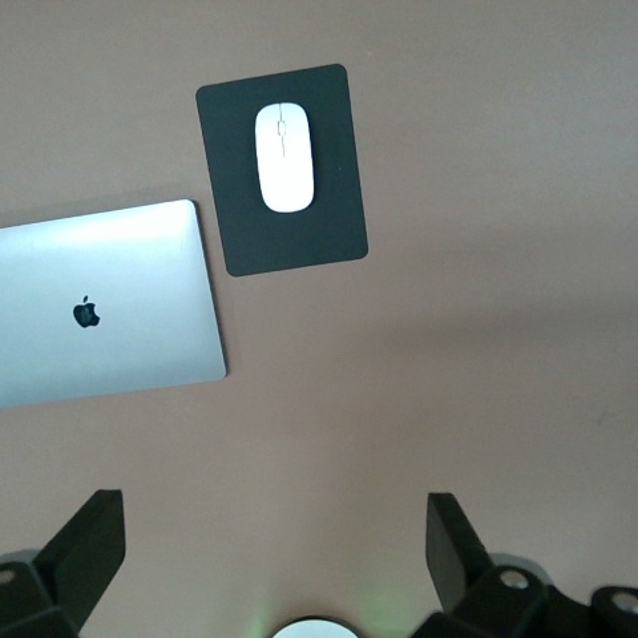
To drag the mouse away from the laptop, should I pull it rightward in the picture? yes
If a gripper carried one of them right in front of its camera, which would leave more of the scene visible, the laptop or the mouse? the mouse
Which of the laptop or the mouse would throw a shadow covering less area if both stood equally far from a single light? the mouse
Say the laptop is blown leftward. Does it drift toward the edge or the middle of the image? the edge
